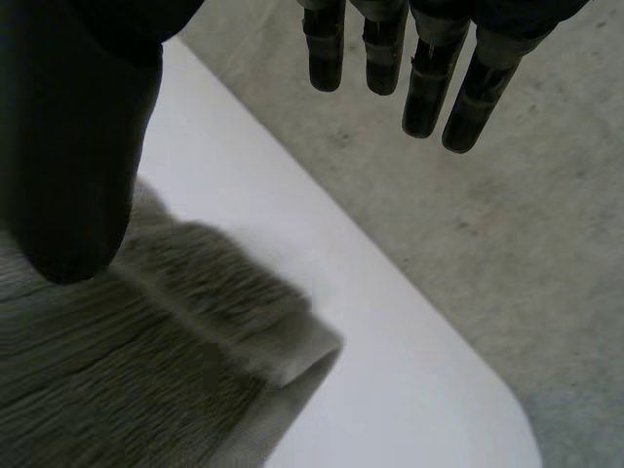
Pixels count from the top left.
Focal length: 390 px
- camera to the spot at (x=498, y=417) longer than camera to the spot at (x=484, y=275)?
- no
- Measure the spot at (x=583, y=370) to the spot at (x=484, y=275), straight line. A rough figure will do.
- 18 centimetres
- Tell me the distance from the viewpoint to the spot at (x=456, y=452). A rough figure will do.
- 31 centimetres
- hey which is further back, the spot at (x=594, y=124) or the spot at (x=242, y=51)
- the spot at (x=242, y=51)
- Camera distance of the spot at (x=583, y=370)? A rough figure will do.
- 50 centimetres
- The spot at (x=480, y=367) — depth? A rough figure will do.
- 51 centimetres
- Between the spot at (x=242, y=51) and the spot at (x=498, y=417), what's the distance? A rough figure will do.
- 59 centimetres
